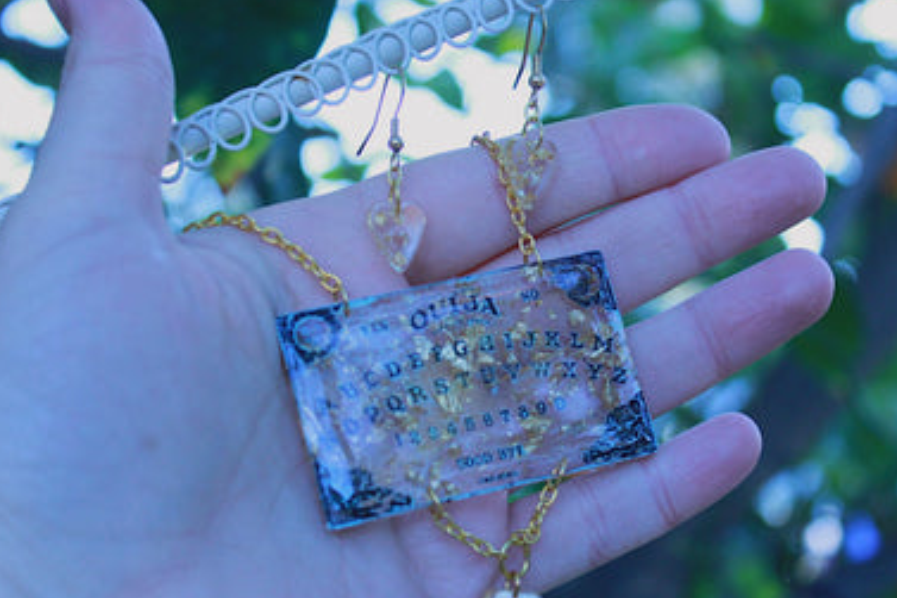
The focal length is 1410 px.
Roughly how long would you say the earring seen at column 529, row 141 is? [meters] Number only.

0.043

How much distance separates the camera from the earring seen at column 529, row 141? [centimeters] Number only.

25.2

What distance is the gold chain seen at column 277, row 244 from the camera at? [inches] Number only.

9.4

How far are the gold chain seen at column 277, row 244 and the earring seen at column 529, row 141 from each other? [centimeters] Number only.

4.9

